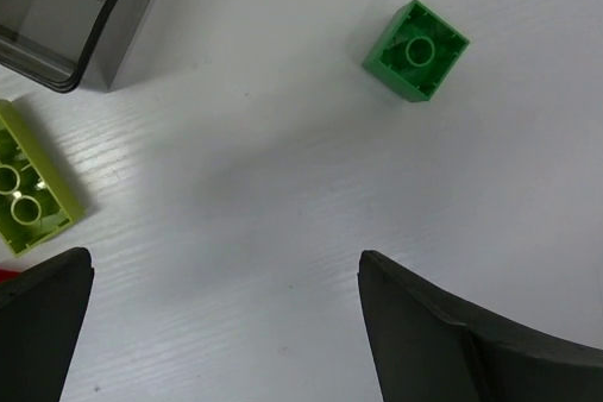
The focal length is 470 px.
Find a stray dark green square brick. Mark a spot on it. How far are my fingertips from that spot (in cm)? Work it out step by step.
Where the fingertips would meet: pixel (222, 262), depth ≈ 14.9 cm
Stray dark green square brick: pixel (419, 48), depth ≈ 20.9 cm
Forward = object depth - fingertip depth = 20.9 - 14.9 = 6.0 cm
Right of the fingertips ≈ 8.6 cm
Down from the fingertips ≈ -8.8 cm
Distance = √(forward² + right² + down²) = √(6.0² + 8.6² + (-8.8)²) = 13.7 cm
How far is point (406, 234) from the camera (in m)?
0.24
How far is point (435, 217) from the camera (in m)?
0.24
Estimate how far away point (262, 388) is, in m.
0.25
